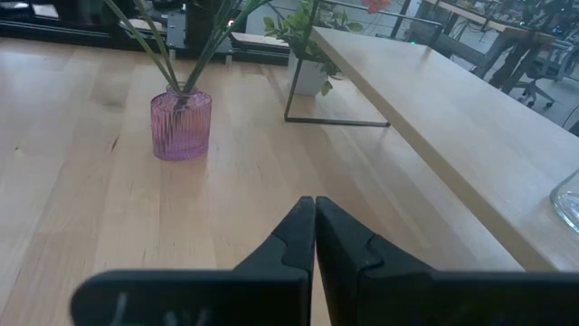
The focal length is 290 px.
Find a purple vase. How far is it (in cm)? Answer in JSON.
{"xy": [179, 110], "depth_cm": 30.3}
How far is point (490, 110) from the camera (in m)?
0.282
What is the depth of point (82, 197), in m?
0.272
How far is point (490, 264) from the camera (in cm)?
32.5
